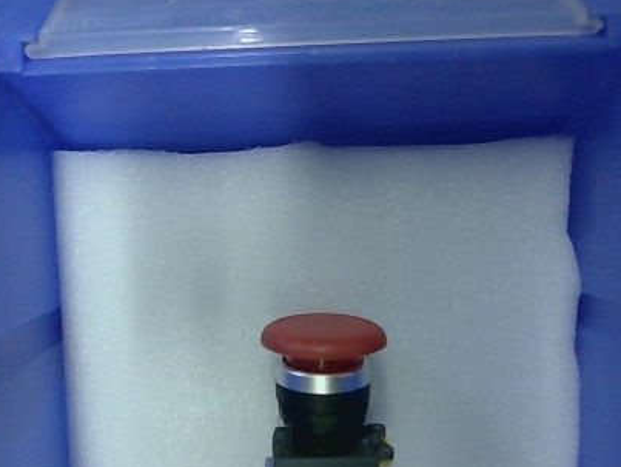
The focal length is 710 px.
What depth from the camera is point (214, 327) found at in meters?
0.237

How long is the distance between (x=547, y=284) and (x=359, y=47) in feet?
0.332

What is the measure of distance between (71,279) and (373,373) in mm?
106

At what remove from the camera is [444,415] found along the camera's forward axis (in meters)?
0.240

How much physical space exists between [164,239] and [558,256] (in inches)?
5.10

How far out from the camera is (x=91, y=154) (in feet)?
0.767

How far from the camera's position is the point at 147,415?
238 mm

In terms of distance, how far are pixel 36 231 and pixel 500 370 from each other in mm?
157

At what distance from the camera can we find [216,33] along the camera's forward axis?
0.201 m

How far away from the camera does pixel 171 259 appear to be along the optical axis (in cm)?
23.6

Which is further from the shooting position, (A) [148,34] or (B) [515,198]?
(B) [515,198]

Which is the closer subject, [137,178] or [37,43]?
[37,43]

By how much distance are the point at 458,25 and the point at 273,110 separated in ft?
0.192

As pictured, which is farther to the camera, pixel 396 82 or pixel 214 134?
pixel 214 134

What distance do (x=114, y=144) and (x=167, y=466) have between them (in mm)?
110

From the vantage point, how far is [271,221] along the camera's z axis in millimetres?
236

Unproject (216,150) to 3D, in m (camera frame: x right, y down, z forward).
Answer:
(-0.031, -0.028, 0.239)

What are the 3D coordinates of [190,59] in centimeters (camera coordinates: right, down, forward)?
(-3.3, -4.8, 19.9)

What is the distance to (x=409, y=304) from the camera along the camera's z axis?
0.781ft

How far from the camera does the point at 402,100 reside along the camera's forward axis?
218 mm

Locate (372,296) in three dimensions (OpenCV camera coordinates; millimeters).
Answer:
(20, 21, 238)
